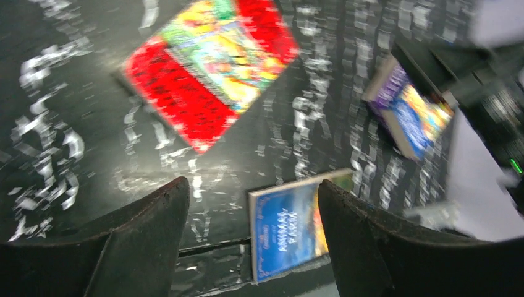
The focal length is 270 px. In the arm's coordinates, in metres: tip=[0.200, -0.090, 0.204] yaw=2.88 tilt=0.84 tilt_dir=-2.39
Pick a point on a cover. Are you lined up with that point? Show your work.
Cover: at (288, 239)
Going straight down, the gripper lands at: (169, 137)
Offset right in the picture ≈ 0.173 m
Offset up in the picture ≈ -0.178 m
Picture right, in the arm's axes = (cos(yaw), sin(yaw)) = (cos(2.88), sin(2.88)) = (-0.966, 0.259)
Picture up, in the arm's axes = (-sin(yaw), cos(yaw)) = (-0.259, -0.966)
Move = offset right × picture right + offset up × picture up = 0.173 × (-0.966, 0.259) + (-0.178) × (-0.259, -0.966) = (-0.121, 0.217) m
New position = tip + move = (0.200, -0.090) + (-0.121, 0.217) = (0.079, 0.127) m
Distance to move = √((-0.121)² + 0.217²) = 0.248 m
Lined up (within 0.02 m)? 0.248 ≥ 0.02, so no
